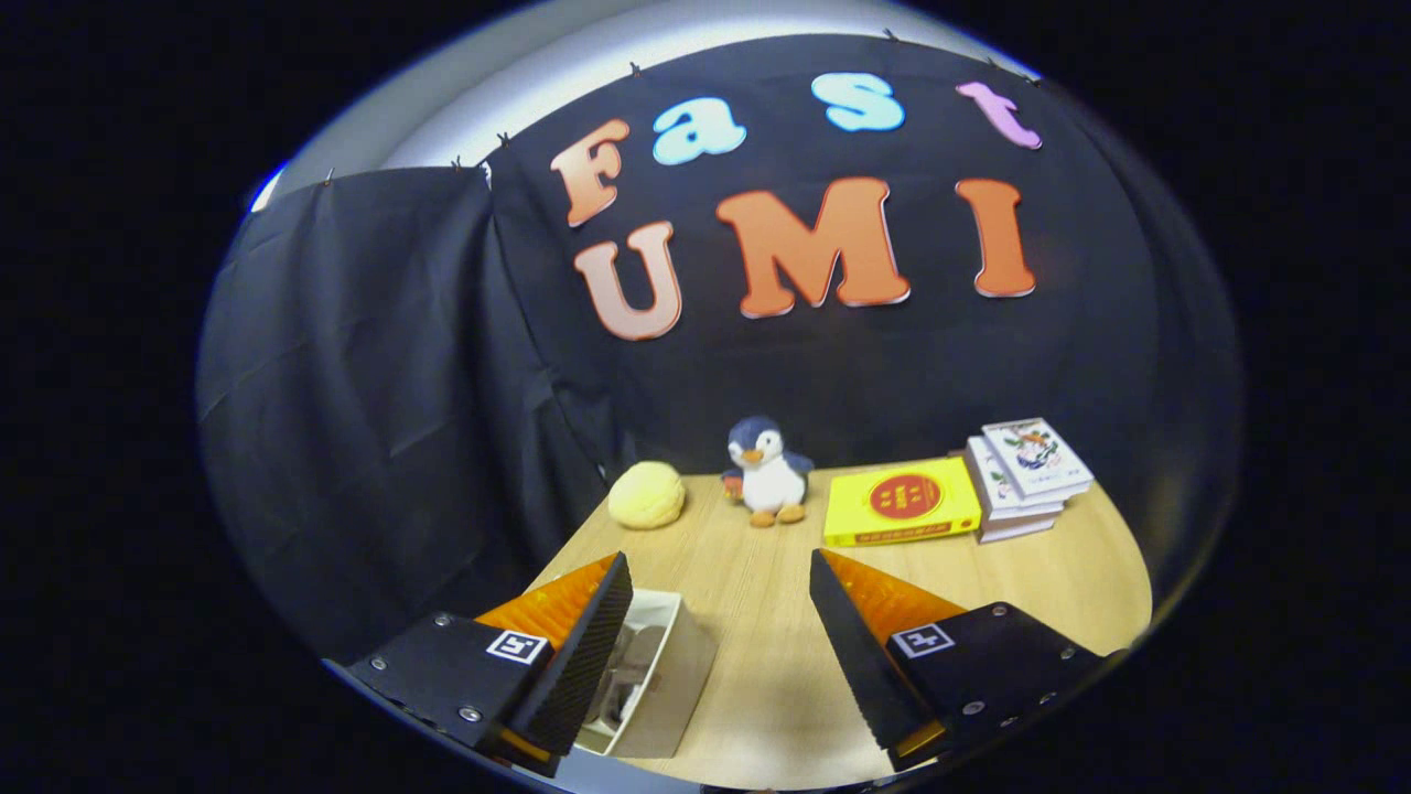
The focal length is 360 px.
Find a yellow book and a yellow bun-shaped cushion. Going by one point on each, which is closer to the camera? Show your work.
Yellow book: at (904, 503), depth ~ 54.2 cm
Yellow bun-shaped cushion: at (648, 492), depth ~ 70.2 cm
Comparison: 54.2 < 70.2
Answer: yellow book
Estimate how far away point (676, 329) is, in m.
0.89
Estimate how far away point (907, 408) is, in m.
0.72
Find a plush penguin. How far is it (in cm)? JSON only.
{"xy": [766, 481], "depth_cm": 66.3}
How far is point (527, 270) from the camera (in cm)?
100.2
